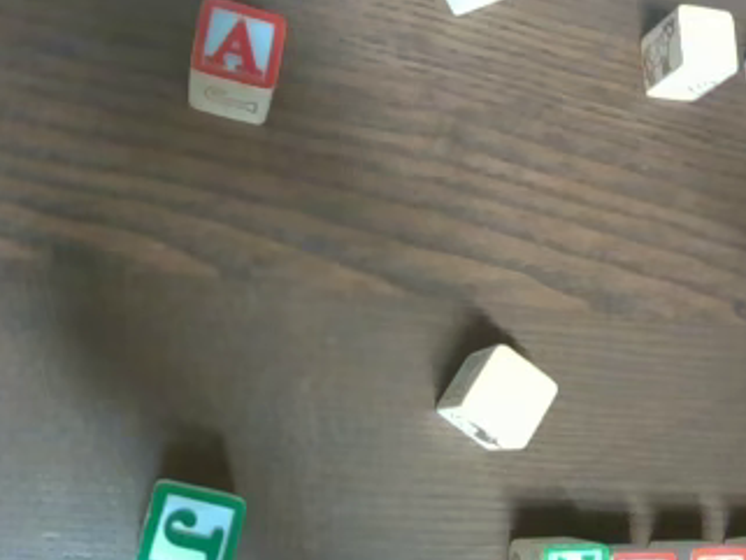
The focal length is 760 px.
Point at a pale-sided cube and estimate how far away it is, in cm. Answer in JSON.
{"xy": [498, 396], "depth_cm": 28.7}
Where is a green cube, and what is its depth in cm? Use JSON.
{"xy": [194, 521], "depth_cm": 24.8}
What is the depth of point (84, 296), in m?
0.274
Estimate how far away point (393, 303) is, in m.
0.310
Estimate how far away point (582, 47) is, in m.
0.353
